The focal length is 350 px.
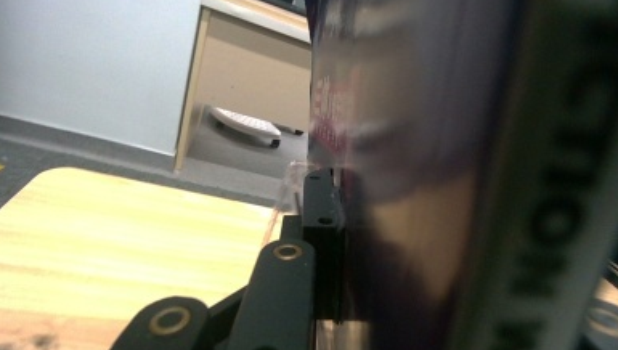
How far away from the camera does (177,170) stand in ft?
4.803

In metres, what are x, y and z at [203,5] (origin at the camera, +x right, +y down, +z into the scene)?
(-0.357, -0.571, 1.180)

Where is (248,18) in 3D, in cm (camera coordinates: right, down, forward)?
(-21.2, -54.5, 121.8)

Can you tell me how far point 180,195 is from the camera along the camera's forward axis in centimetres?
37.7

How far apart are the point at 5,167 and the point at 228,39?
867 mm

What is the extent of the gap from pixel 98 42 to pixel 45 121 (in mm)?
383

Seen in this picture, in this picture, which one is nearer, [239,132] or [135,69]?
[135,69]

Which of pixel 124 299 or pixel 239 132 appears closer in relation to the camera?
pixel 124 299

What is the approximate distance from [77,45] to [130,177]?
483 mm

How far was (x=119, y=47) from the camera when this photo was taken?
3.967ft

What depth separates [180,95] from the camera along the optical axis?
1.314m

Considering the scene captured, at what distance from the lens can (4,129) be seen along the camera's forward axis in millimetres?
1292

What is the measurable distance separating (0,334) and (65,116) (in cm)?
135.4

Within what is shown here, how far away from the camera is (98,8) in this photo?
1145 millimetres

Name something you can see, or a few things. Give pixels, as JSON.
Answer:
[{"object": "magazine", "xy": [455, 170]}]

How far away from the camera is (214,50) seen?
1.277 meters

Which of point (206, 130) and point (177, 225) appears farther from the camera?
point (206, 130)

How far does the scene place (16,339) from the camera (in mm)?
207
